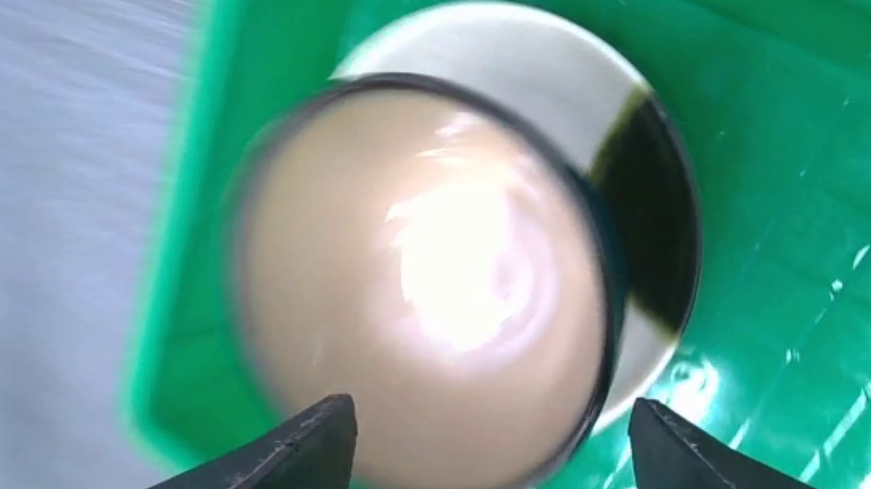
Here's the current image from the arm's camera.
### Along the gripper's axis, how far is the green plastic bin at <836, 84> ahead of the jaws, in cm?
About 9.4 cm along the axis.

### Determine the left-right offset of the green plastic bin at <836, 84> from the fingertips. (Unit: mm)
It comes to 102 mm right.

